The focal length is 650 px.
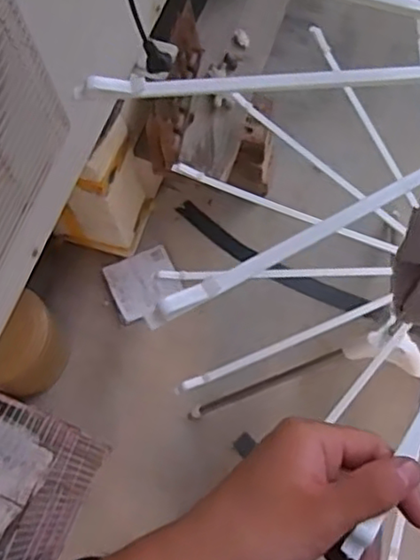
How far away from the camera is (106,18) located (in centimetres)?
67.8

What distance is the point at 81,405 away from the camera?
1.515m

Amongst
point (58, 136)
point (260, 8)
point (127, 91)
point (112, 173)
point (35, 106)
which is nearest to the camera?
point (127, 91)

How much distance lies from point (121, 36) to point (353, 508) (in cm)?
57.5

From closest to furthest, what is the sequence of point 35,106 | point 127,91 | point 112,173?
point 127,91 < point 35,106 < point 112,173

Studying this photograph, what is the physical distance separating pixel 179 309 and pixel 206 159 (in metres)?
1.010

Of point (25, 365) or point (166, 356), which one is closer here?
point (25, 365)

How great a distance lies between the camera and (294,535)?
29.8cm

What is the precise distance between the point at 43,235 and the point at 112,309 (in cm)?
80.7

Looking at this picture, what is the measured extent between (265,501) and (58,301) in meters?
1.246

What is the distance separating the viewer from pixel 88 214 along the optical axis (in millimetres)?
1454

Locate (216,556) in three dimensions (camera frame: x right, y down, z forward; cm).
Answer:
(0.3, 12.1, 29.6)

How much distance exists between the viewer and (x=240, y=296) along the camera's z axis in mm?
1538

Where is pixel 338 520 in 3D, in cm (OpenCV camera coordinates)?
(5.7, 10.7, 30.0)

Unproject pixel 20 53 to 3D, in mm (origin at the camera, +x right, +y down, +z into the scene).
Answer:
(-160, -192, 545)

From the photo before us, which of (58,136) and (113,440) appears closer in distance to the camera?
(58,136)

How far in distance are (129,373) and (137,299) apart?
0.172 metres

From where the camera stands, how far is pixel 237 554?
296 mm

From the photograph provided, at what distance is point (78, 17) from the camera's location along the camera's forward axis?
2.118 ft

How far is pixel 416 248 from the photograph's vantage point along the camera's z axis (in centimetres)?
38.8

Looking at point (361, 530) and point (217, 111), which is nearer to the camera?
point (361, 530)

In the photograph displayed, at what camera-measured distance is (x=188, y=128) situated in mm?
1320
